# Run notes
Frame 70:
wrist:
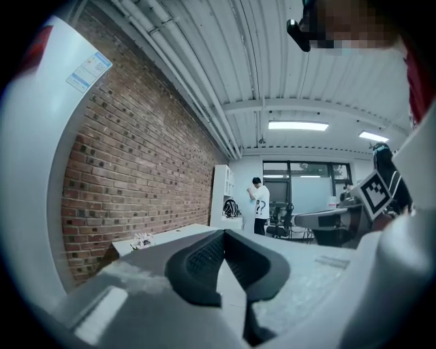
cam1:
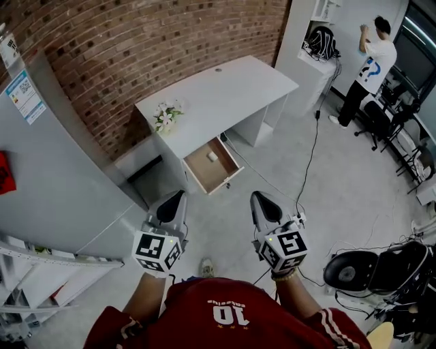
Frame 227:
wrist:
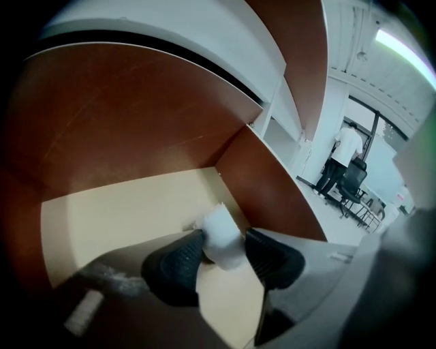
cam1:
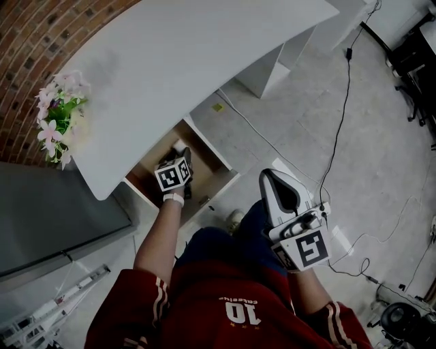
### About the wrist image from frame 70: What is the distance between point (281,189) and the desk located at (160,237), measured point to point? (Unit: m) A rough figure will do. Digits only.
3.3

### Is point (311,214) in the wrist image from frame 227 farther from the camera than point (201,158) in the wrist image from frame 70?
no

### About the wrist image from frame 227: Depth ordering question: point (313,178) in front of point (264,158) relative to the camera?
no

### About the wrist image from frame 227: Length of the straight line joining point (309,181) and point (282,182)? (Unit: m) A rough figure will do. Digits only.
2.6

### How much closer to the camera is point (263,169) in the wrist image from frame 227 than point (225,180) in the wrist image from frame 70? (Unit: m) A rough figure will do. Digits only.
2.0

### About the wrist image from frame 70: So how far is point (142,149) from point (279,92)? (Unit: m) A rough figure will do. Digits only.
2.1

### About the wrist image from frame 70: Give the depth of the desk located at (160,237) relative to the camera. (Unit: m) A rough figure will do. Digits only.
0.8

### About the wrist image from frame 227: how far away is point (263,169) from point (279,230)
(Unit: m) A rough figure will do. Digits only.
0.1

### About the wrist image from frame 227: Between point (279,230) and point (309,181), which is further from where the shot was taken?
point (309,181)

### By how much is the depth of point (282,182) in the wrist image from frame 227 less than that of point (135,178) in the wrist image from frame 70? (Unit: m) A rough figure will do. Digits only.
0.6

